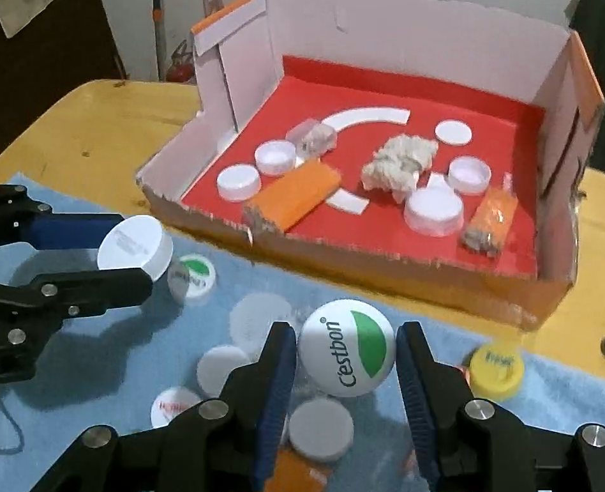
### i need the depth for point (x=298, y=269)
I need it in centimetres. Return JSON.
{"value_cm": 24.8}

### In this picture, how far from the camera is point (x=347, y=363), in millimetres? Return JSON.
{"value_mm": 117}

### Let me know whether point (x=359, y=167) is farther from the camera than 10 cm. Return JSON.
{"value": true}

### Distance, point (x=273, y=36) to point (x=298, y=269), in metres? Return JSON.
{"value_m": 0.227}

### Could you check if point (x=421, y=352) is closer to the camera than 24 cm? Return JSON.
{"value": true}

